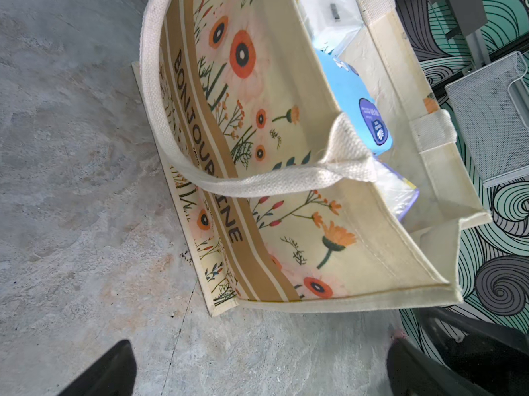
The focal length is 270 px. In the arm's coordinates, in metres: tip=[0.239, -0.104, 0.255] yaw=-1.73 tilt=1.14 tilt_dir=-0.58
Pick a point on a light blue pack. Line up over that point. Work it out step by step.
Light blue pack: pixel (350, 91)
Going straight down, the gripper lands at: (88, 351)
Offset right in the picture: about 0.098 m
Offset up in the picture: about 0.189 m
Picture right, in the arm's axes = (cos(yaw), sin(yaw)) = (cos(-1.73), sin(-1.73)) = (-0.159, -0.987)
Picture up, in the arm's axes = (-sin(yaw), cos(yaw)) = (0.987, -0.159)
Move = offset right * picture right + offset up * picture up = 0.098 * (-0.159, -0.987) + 0.189 * (0.987, -0.159) = (0.171, -0.127) m
Target = tip + move = (0.239, -0.104) + (0.171, -0.127) = (0.410, -0.231) m
Length of the move = sqrt(0.171^2 + (-0.127)^2) = 0.213 m
Lined up before moving (within 0.02 m)? 0.213 >= 0.02, so no
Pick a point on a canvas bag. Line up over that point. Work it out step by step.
Canvas bag: pixel (305, 245)
Going straight down, the gripper lands at: (88, 351)
Offset right in the picture: about 0.072 m
Offset up in the picture: about 0.061 m
Picture right, in the arm's axes = (cos(yaw), sin(yaw)) = (cos(-1.73), sin(-1.73)) = (-0.159, -0.987)
Picture up, in the arm's axes = (-sin(yaw), cos(yaw)) = (0.987, -0.159)
Move = offset right * picture right + offset up * picture up = 0.072 * (-0.159, -0.987) + 0.061 * (0.987, -0.159) = (0.049, -0.081) m
Target = tip + move = (0.239, -0.104) + (0.049, -0.081) = (0.288, -0.185) m
Length of the move = sqrt(0.049^2 + (-0.081)^2) = 0.095 m
Lined up before moving (within 0.02 m)? 0.095 >= 0.02, so no
